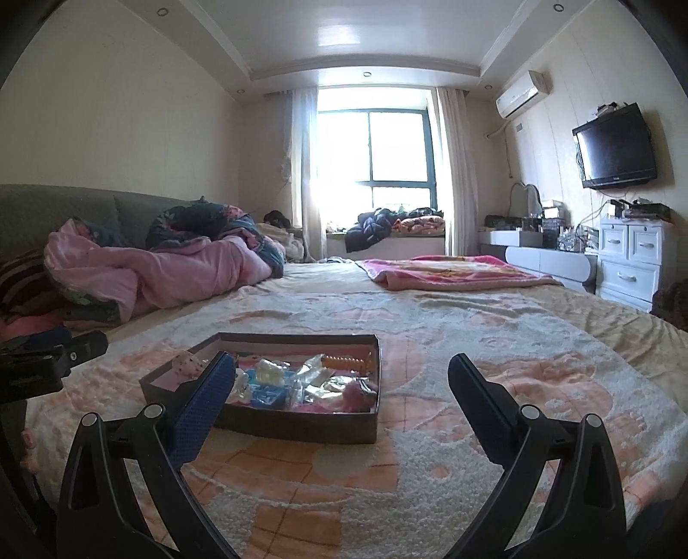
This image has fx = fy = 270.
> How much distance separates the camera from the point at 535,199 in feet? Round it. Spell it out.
Seven feet
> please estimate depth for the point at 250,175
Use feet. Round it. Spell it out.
Ten feet
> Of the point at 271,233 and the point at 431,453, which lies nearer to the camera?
The point at 431,453
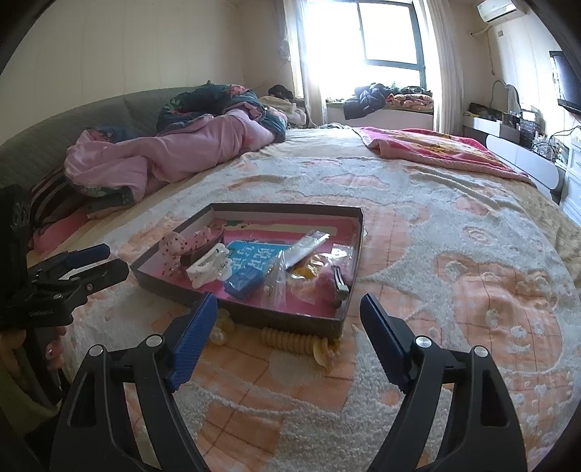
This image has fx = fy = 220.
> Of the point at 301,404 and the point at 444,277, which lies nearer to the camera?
The point at 301,404
